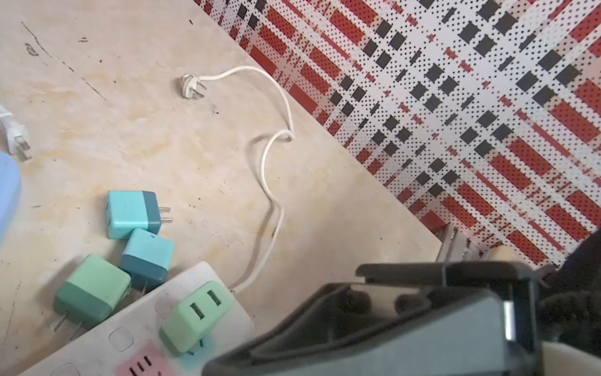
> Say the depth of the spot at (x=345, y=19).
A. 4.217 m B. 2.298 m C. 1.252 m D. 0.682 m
D. 0.682 m
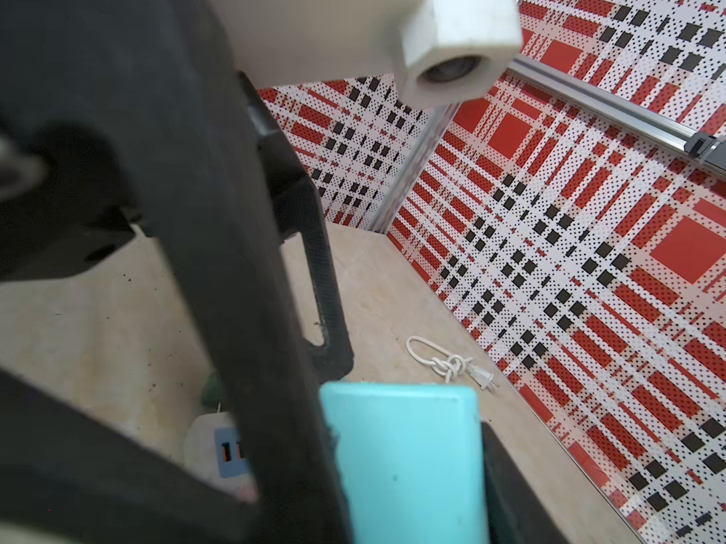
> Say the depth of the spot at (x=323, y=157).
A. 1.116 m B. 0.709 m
B. 0.709 m
